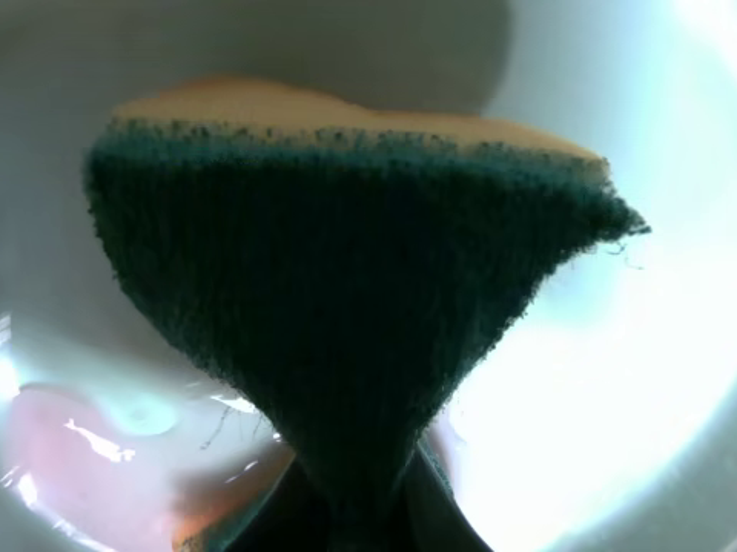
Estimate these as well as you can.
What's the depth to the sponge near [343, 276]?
6.1 centimetres
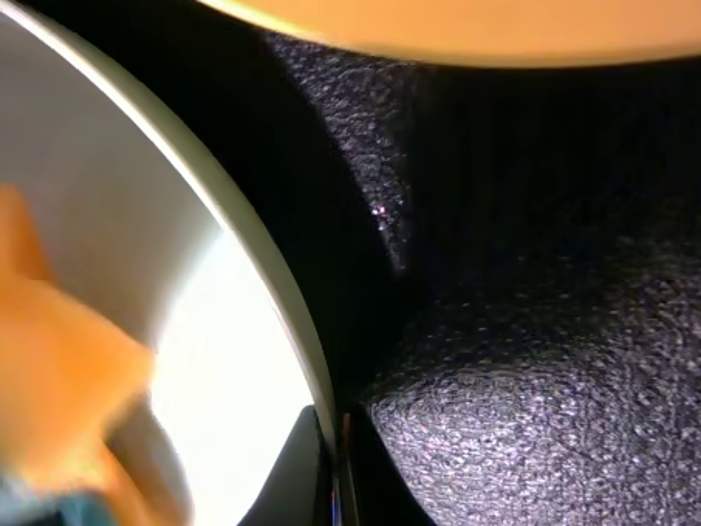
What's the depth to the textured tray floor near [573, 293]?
8.3 centimetres
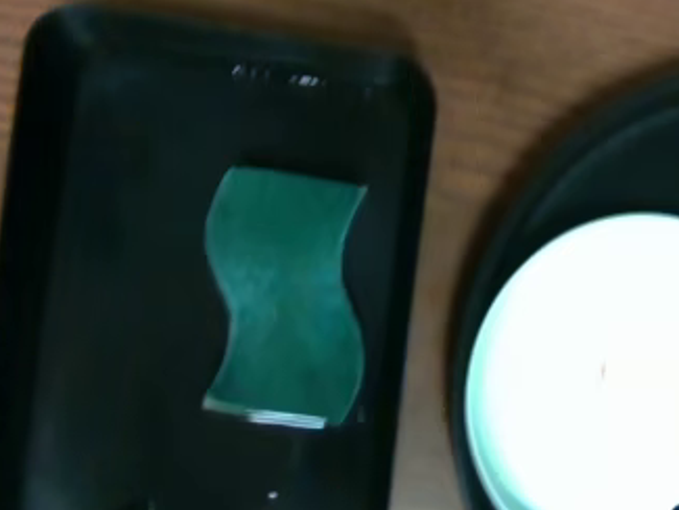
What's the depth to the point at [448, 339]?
35.5 centimetres
